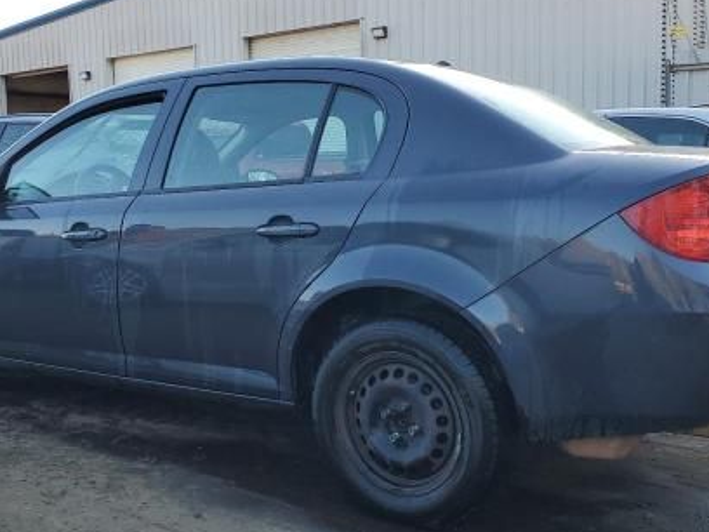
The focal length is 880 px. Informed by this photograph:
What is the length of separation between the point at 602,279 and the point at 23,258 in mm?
2657

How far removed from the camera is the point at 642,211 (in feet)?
8.72

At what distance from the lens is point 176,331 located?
3576 mm

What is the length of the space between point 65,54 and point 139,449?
17247 mm

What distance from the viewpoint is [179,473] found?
3689mm

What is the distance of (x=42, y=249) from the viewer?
397 cm

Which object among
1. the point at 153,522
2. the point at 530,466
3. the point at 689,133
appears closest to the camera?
the point at 153,522

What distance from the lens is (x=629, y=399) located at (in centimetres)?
269

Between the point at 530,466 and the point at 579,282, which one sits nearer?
the point at 579,282

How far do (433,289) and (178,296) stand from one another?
3.82ft

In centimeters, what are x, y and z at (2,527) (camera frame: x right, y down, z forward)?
(-126, 94, 312)

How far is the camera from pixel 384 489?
10.3ft

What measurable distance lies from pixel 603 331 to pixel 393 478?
37.5 inches

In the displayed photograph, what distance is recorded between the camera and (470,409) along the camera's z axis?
290 centimetres

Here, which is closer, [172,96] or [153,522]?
[153,522]

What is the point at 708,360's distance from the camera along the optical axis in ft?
8.52

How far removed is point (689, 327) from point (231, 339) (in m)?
1.68

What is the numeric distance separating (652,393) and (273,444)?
1.96m

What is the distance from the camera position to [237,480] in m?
3.61

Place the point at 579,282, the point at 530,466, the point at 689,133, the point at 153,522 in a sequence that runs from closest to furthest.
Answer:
the point at 579,282
the point at 153,522
the point at 530,466
the point at 689,133

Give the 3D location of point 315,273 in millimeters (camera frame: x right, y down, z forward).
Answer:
(-140, 29, 3160)

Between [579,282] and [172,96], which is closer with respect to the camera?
[579,282]

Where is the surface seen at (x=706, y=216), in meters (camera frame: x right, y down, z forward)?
(1.05, -0.15, 2.67)
